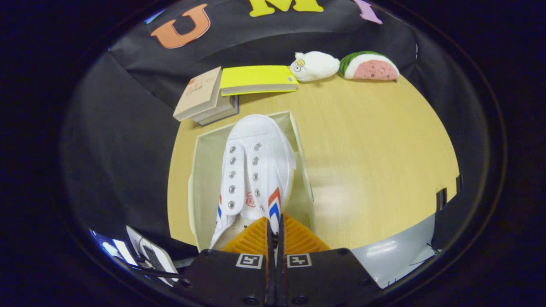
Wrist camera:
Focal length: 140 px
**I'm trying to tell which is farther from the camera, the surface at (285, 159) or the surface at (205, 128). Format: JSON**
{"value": "surface at (205, 128)"}

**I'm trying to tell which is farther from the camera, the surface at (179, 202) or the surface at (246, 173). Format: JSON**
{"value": "surface at (179, 202)"}

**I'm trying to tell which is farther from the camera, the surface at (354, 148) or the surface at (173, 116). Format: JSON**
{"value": "surface at (173, 116)"}

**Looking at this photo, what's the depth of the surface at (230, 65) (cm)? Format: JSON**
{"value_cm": 54.9}

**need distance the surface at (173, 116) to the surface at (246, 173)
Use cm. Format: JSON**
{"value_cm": 42.4}

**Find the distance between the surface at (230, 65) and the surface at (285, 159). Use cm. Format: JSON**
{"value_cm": 68.6}

